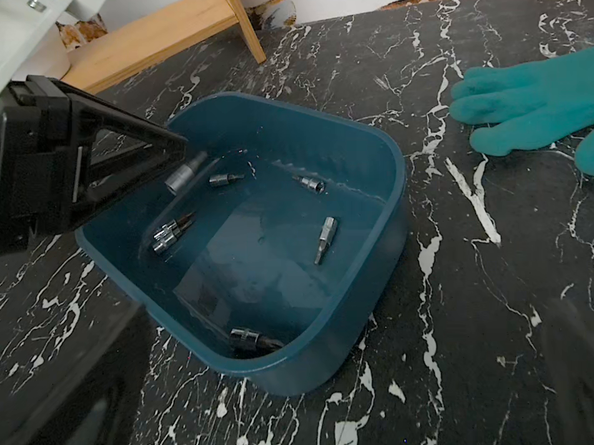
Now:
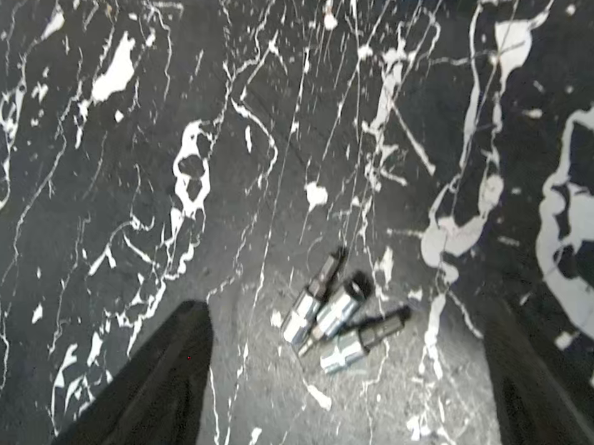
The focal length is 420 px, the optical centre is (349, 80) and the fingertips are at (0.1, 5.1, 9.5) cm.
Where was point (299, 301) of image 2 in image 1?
out of view
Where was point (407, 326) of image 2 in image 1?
out of view
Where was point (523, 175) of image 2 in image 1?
out of view
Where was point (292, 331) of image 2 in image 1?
out of view
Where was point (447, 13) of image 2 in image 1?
[305, 410]
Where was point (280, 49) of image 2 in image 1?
[177, 435]
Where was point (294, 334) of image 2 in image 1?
out of view
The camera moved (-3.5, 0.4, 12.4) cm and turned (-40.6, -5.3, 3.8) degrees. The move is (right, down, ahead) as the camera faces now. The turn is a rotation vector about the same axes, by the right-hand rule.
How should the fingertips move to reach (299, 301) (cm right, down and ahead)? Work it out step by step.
Match in image 1: out of view, so can't triangulate
Depth by eye ~ 16.5 cm
Right of the camera ~ -1.9 cm
Down from the camera ~ 8.1 cm
From the fingertips = (right, down, depth) - fingertips = (-1.9, 8.1, 16.5) - (0.1, 5.1, 9.5) = (-2.0, 3.0, 7.0) cm
Would the fingertips close on that exact spot? no
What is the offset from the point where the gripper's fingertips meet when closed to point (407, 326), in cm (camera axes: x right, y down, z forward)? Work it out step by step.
Match in image 1: out of view, so can't triangulate
Depth by eye ~ 15.6 cm
Right of the camera ~ 2.2 cm
Down from the camera ~ 8.5 cm
From the fingertips = (right, down, depth) - fingertips = (2.2, 8.5, 15.6) - (0.1, 5.1, 9.5) = (2.1, 3.4, 6.1) cm
Would the fingertips close on that exact spot? no
